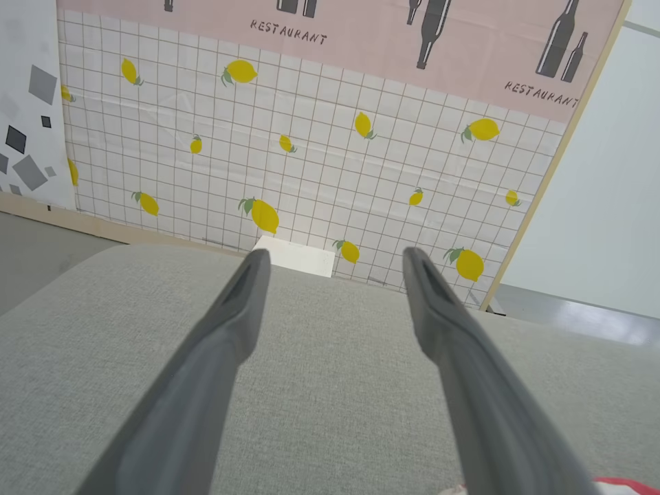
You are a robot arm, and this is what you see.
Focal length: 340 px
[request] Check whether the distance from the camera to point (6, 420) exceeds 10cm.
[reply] Yep.
